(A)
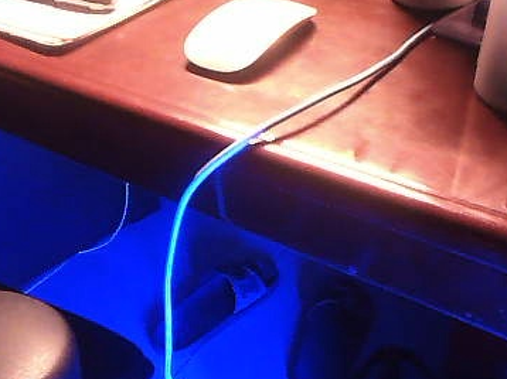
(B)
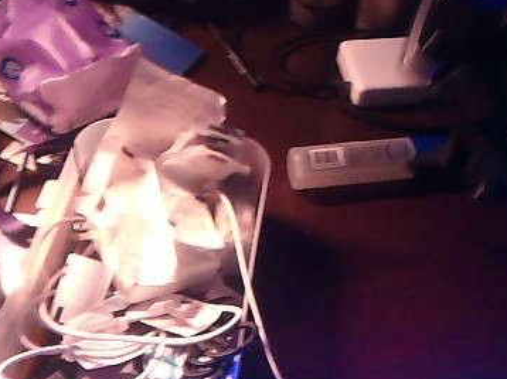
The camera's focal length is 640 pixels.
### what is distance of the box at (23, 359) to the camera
roughly 39.9 centimetres

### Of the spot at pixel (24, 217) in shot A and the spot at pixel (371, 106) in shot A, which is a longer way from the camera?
the spot at pixel (24, 217) in shot A

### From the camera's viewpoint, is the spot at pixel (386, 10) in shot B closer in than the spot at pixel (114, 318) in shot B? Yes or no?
no

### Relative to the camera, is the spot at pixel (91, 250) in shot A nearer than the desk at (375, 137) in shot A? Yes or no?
no

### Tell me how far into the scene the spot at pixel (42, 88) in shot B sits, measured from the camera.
roughly 54.4 centimetres

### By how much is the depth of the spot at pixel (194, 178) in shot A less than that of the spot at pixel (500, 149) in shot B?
10.1 centimetres

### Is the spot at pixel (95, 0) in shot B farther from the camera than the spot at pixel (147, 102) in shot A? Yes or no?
yes

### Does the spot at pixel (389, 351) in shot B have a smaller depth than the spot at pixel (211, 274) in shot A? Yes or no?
yes

